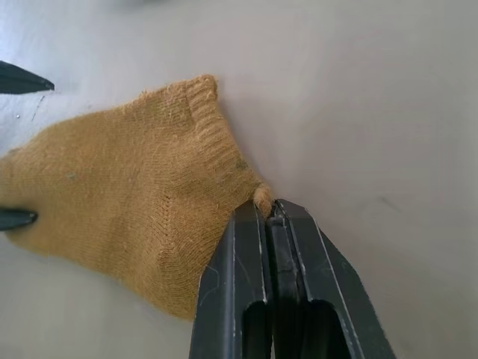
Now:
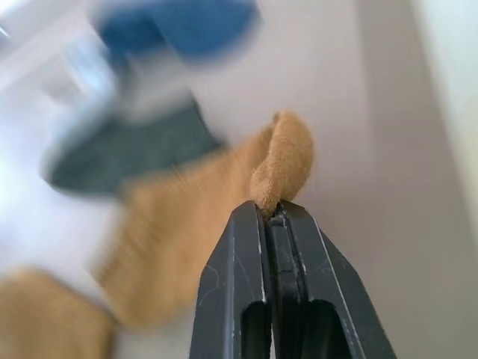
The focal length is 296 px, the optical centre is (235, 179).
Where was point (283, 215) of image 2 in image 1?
on the gripper
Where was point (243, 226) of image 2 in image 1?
on the gripper
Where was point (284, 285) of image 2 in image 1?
on the gripper
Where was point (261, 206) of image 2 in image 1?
moved
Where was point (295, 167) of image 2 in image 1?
moved
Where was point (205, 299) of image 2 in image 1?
on the gripper
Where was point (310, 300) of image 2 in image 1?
on the gripper
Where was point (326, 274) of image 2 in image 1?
on the gripper
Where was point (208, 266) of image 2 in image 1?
on the gripper
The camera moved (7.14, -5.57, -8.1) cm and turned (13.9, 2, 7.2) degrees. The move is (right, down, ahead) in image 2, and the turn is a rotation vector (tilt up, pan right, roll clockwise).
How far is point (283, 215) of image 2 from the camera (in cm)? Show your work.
Same point in image 1: it moves with the camera, so can't triangulate
Depth by eye ≈ 7.8 cm
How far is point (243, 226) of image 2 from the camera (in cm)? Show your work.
Same point in image 1: it moves with the camera, so can't triangulate
Depth by eye ≈ 7.2 cm
